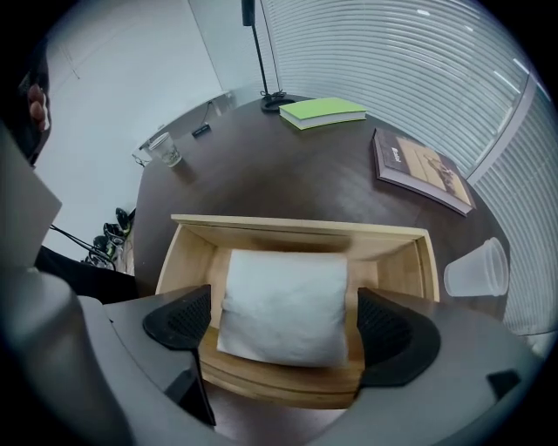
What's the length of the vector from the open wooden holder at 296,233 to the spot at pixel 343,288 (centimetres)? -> approx 5.3 cm
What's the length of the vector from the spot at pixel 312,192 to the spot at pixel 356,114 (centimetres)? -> approx 33.2 cm
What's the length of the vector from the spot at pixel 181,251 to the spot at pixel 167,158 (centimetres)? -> approx 37.7 cm
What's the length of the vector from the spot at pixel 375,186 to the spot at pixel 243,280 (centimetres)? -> approx 23.2 cm
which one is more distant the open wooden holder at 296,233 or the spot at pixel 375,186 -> The spot at pixel 375,186, I'd say.
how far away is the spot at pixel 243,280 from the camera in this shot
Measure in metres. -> Roughly 0.093 m from the viewpoint.
